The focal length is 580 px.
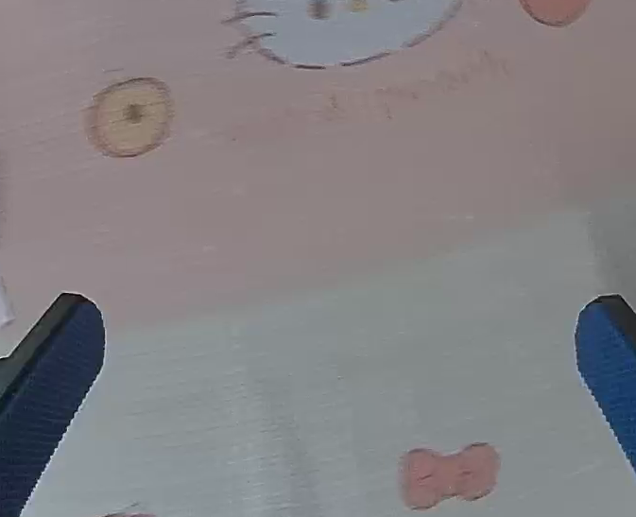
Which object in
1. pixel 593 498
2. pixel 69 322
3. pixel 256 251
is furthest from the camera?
pixel 256 251

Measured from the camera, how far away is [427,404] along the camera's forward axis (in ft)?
1.130

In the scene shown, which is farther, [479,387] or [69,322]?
[479,387]

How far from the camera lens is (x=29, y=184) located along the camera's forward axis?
0.467 metres

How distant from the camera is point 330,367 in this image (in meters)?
0.366

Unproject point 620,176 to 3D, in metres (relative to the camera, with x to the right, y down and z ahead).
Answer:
(0.224, -0.054, 0.388)

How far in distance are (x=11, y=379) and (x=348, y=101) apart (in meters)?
0.400

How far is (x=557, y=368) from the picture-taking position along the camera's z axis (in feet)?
1.111

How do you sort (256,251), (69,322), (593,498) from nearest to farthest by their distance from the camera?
1. (69,322)
2. (593,498)
3. (256,251)

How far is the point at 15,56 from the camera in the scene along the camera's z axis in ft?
1.406

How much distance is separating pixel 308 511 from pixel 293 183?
0.234 m

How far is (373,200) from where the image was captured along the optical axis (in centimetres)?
41.5

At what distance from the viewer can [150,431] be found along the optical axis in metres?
0.363

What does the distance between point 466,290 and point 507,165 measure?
0.344 feet

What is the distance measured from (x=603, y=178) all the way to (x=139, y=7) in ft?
1.263

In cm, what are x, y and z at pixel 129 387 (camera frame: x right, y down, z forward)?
(-12.7, 9.2, 37.8)

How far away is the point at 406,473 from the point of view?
1.074ft

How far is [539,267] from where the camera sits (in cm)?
37.0

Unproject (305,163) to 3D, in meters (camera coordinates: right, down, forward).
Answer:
(-0.009, -0.071, 0.437)

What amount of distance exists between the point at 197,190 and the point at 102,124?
0.353ft

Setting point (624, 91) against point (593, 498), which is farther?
point (624, 91)

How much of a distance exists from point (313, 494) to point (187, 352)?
0.127 meters

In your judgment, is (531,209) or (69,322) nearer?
(69,322)
